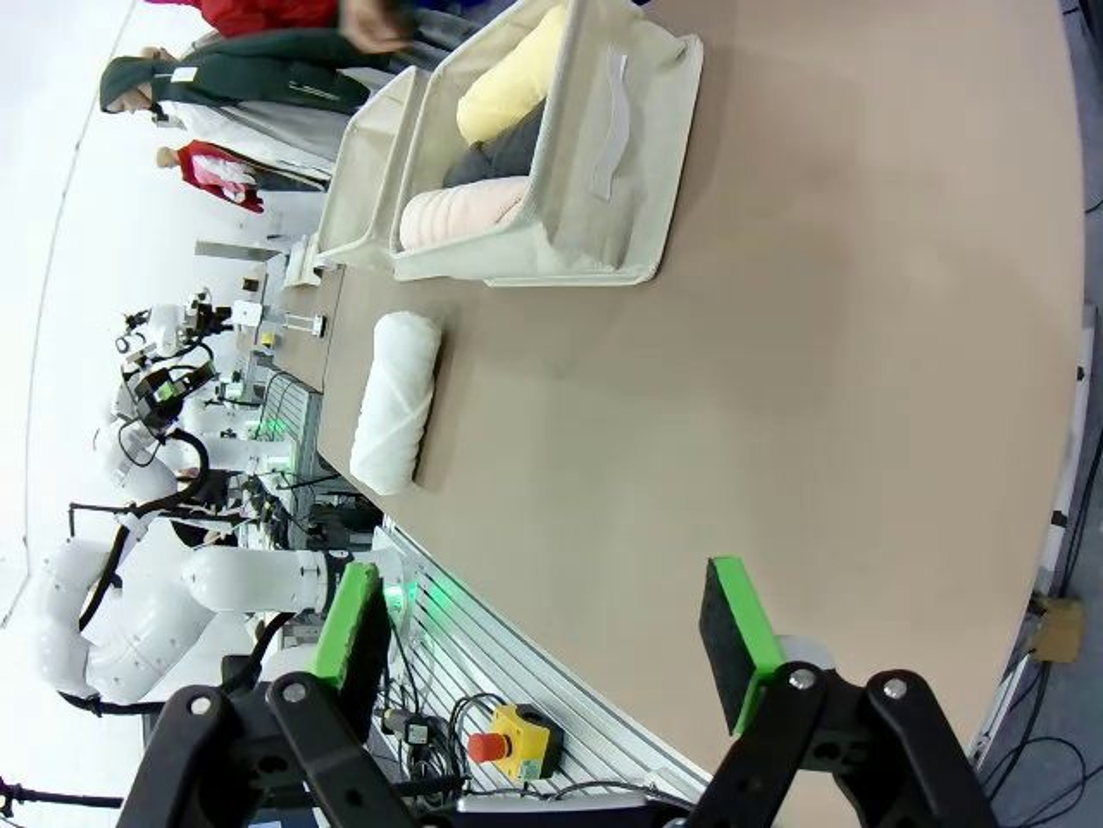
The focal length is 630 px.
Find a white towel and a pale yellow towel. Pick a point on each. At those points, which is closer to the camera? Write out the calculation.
White towel: at (397, 401), depth ≈ 71.0 cm
Pale yellow towel: at (510, 78), depth ≈ 48.1 cm
Depths: 48.1 < 71.0
Closer: pale yellow towel
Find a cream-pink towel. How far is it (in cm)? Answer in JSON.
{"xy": [457, 216], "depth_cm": 50.1}
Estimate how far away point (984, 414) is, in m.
0.252
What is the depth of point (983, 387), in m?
0.254
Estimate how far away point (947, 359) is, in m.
0.272
